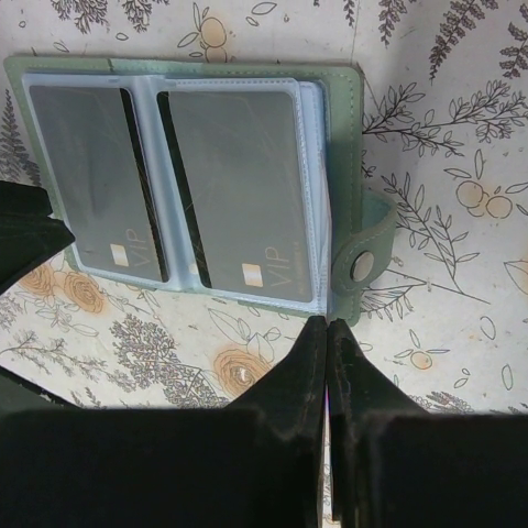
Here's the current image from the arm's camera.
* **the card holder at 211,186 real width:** 10 cm
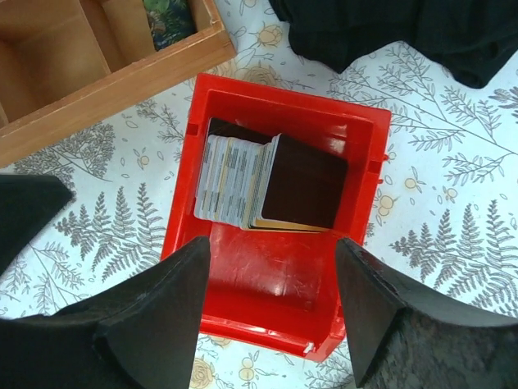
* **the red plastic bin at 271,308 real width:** 12 cm
